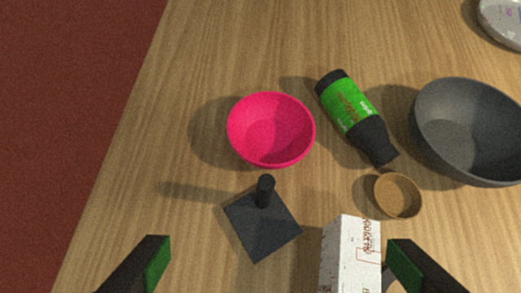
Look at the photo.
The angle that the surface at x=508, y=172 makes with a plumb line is 36°.
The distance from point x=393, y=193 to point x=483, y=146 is 14.0 centimetres.
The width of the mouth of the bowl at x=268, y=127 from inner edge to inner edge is 9.2 centimetres.
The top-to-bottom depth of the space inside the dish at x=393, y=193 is 1.2 centimetres.
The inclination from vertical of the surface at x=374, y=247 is 90°.
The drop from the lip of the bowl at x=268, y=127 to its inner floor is 2.9 centimetres.
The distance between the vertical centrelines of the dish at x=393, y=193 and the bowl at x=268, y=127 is 15.1 centimetres.
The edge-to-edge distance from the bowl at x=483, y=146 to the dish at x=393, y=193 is 2.6 centimetres.
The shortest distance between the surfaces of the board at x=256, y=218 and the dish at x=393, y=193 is 8.3 centimetres.
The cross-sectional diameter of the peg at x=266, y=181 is 1.5 centimetres.
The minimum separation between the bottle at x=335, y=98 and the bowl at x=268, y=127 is 3.0 centimetres.
